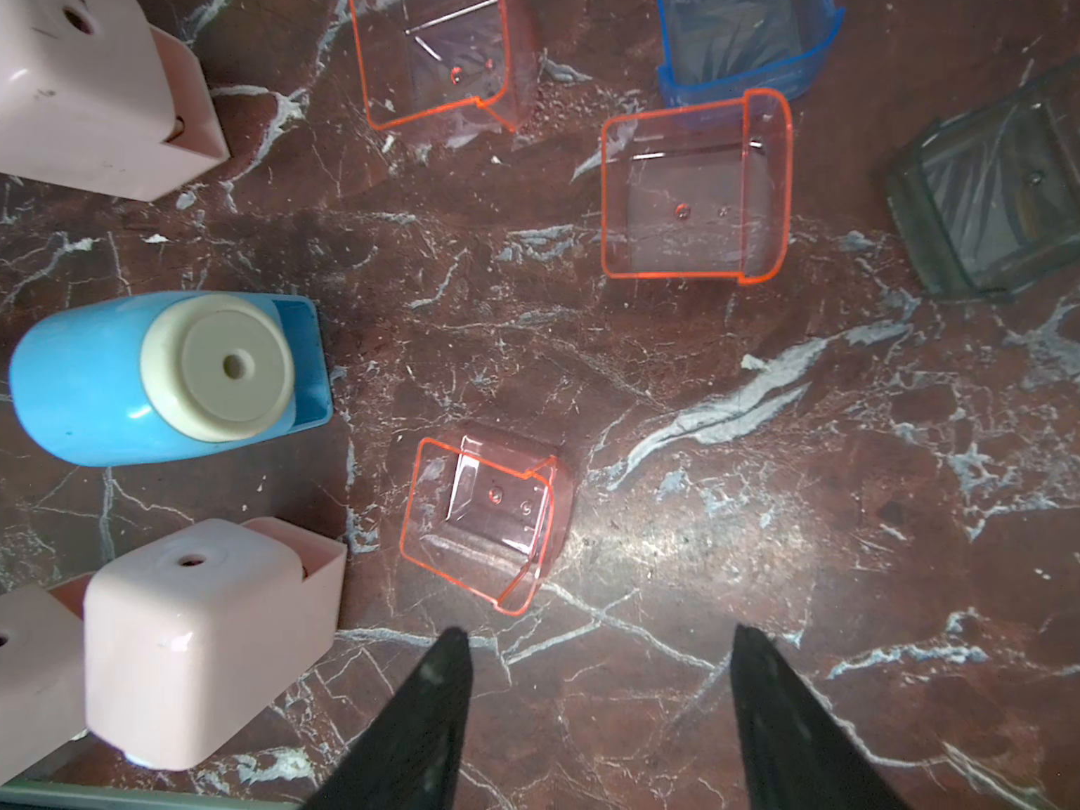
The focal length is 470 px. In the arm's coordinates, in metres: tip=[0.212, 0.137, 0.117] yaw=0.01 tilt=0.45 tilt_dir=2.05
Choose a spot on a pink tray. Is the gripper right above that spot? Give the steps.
Pink tray: at (481, 523)
Going straight down, the gripper lands at: (657, 493)
Gap right in the picture ≈ -0.081 m
Gap up in the picture ≈ -0.019 m
Picture right, in the arm's axes = (cos(yaw), sin(yaw)) = (cos(0.01), sin(0.01)) = (1.000, 0.010)
Picture up, in the arm's axes = (-sin(yaw), cos(yaw)) = (-0.010, 1.000)
Move = gap right × picture right + gap up × picture up = -0.081 × (1.000, 0.010) + (-0.019) × (-0.010, 1.000) = (-0.081, -0.020) m
Target = tip + move = (0.212, 0.137) + (-0.081, -0.020) = (0.131, 0.117) m
Length of the move = √((-0.081)² + (-0.020)²) = 0.083 m
Lined up (within 0.02 m)? 0.083 ≥ 0.02, so no
